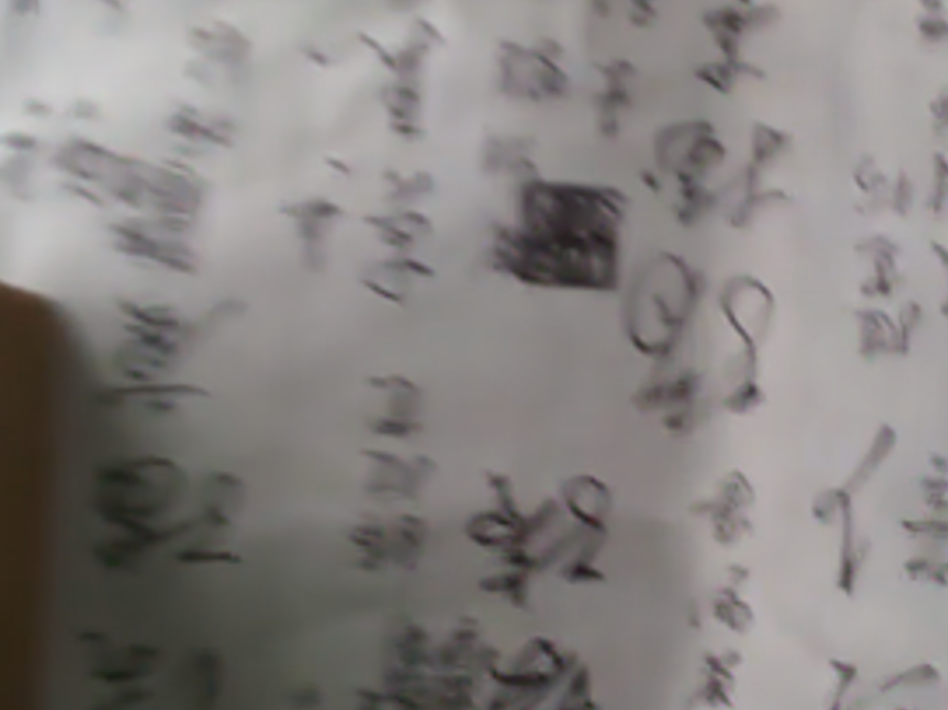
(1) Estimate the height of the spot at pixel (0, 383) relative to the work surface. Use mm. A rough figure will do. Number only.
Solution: 18
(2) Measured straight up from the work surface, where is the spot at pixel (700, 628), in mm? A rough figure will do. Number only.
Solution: 0
